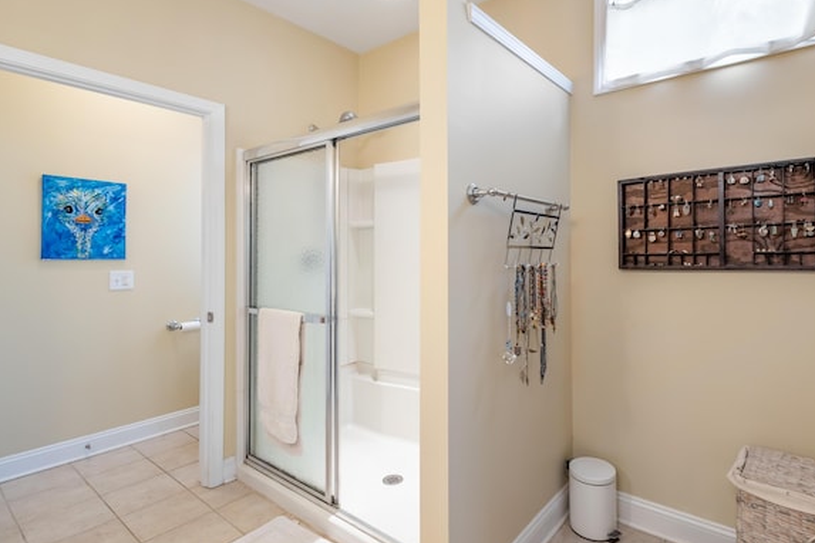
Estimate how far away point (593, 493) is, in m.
1.847
